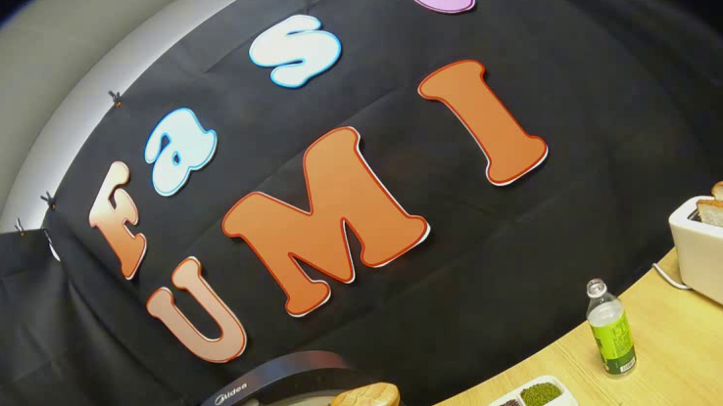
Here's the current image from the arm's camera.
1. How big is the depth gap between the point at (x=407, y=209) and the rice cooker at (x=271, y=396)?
432 millimetres
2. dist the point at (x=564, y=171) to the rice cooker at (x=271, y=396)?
694 millimetres
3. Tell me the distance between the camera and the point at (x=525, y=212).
592 millimetres
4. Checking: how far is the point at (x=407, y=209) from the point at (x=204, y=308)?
583 millimetres
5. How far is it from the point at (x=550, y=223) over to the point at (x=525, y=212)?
64 millimetres
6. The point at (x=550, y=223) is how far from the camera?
582 millimetres
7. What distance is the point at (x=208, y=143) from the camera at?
701 millimetres
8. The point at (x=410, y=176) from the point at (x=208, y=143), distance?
491 millimetres
